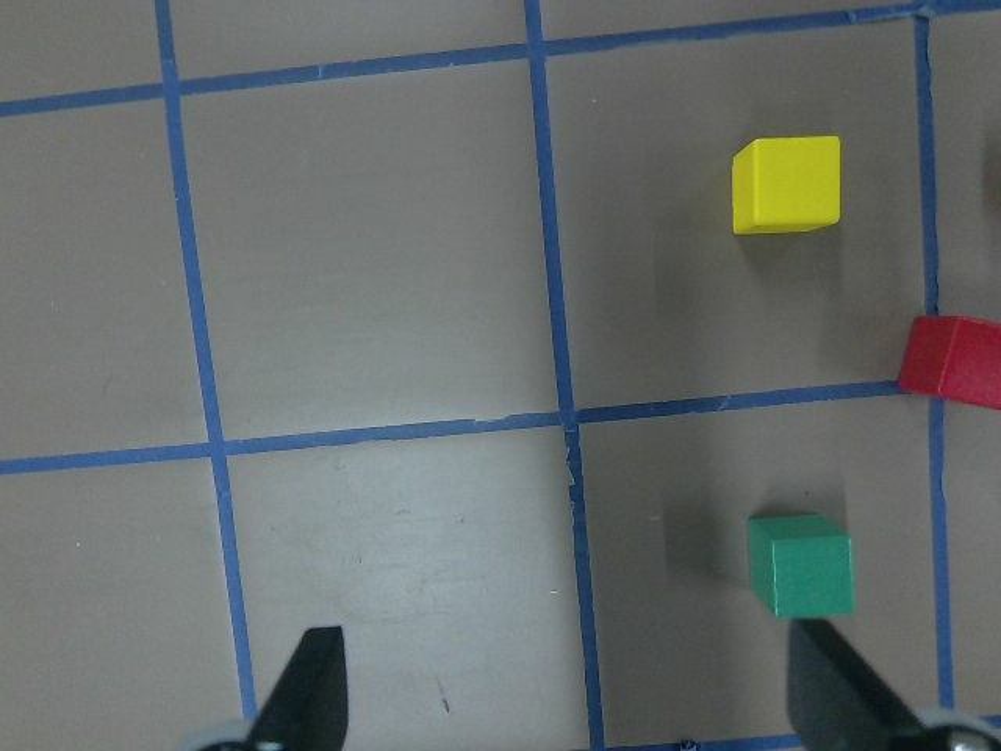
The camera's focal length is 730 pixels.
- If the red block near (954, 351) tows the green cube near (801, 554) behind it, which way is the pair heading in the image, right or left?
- Right
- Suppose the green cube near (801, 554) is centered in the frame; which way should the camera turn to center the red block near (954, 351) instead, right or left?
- Right
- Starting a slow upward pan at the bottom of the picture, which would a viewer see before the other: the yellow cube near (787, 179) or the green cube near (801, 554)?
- The green cube
